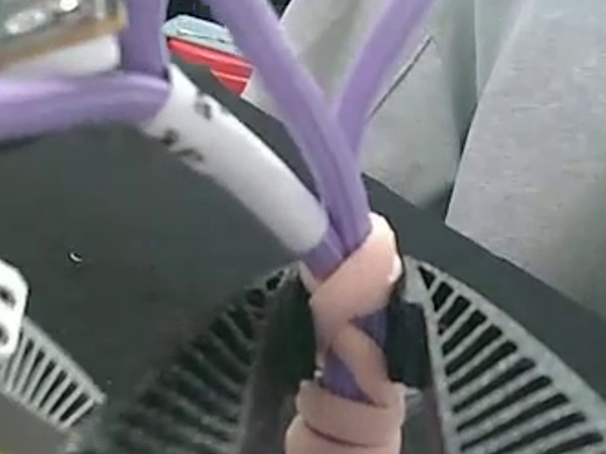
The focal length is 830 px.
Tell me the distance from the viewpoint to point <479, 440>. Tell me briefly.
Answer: Looks like 3.5 inches.
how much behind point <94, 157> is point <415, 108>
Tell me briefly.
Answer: Looks like 8.6 inches.
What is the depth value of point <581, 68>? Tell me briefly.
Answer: Roughly 24.7 inches.
